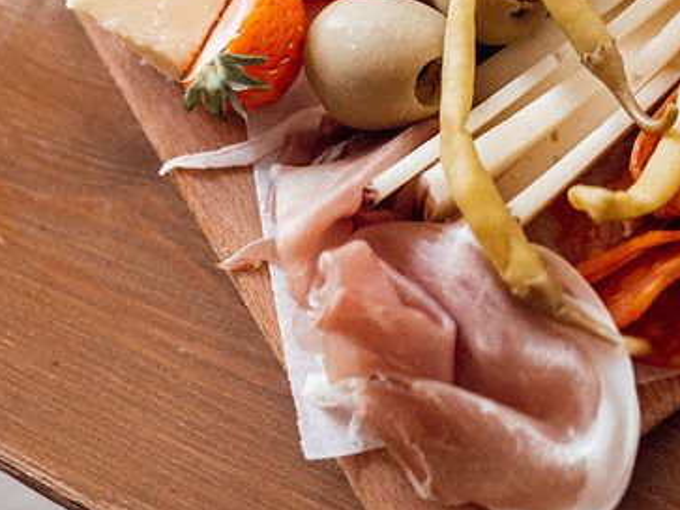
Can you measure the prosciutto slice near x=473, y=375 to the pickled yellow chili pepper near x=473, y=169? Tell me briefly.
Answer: Estimated: 4.7 cm.
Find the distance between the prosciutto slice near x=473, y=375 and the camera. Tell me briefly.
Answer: Maybe 51.4 cm.
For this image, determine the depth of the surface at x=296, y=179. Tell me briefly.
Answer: 53.6 cm, roughly.
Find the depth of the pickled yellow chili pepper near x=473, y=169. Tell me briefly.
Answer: It's about 51.4 cm away.
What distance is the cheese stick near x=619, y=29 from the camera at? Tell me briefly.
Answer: 54.6 cm from the camera.
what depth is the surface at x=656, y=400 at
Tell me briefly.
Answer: It's roughly 52.4 cm from the lens.
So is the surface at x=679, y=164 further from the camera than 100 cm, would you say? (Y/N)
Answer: N
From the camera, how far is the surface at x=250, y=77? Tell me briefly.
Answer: Roughly 53.4 cm.
